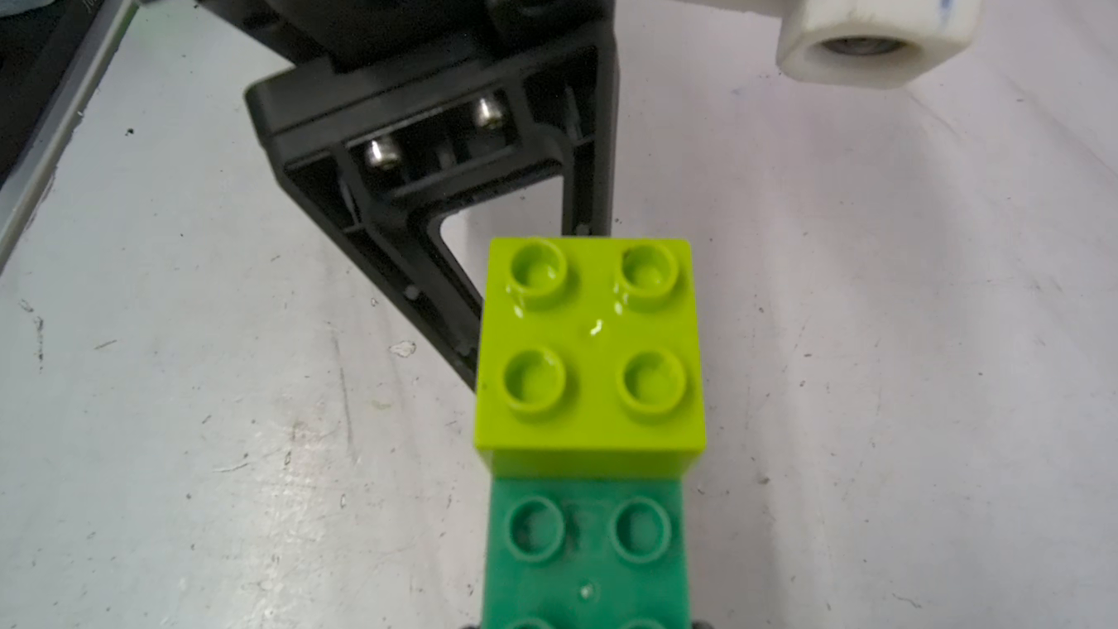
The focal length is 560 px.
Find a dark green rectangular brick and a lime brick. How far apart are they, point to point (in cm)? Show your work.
Dark green rectangular brick: pixel (588, 580), depth ≈ 7.8 cm
Lime brick: pixel (588, 380), depth ≈ 7.7 cm
Gap in the image plane ≈ 2.6 cm
Depth gap = 7.8 − 7.7 = 0.1 cm
Total distance = √(gap in the image plane² + depth gap²) = √(2.6² + 0.1²) = 2.6 cm
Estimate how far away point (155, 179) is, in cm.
19.6
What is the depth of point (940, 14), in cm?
10.5
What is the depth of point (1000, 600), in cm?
16.4
